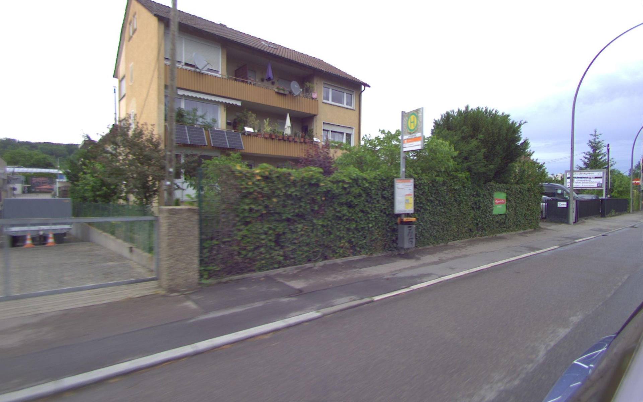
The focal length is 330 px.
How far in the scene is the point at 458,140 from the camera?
1159 cm

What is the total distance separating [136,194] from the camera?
12.6m

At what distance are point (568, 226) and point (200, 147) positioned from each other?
61.4 ft

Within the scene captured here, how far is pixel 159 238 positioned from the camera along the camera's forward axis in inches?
210

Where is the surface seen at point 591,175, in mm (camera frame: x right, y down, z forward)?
(23158, -1745, 28059)

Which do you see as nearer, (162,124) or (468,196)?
(468,196)

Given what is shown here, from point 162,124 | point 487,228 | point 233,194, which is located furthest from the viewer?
point 162,124

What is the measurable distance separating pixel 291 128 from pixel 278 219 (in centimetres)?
1677

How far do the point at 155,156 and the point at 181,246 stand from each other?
8.91 metres

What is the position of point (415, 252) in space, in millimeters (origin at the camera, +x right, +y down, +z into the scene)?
(2472, 1348, 8368)

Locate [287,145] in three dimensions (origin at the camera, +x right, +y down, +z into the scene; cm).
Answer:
(-182, -301, 2004)

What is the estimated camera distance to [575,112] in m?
18.1

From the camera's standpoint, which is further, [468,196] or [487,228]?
[487,228]

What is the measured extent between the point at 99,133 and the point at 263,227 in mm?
9900

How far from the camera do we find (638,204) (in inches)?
1360

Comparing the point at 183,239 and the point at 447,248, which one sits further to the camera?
the point at 447,248

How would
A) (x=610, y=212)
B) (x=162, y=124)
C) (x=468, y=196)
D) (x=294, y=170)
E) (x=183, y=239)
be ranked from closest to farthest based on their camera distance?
(x=183, y=239)
(x=294, y=170)
(x=468, y=196)
(x=162, y=124)
(x=610, y=212)

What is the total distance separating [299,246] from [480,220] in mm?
7855

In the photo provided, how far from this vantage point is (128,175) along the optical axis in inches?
534

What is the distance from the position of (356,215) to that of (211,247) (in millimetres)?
3340

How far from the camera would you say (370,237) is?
7.94 metres

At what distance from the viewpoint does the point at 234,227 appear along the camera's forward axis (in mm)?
5825

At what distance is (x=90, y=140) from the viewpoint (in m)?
12.6
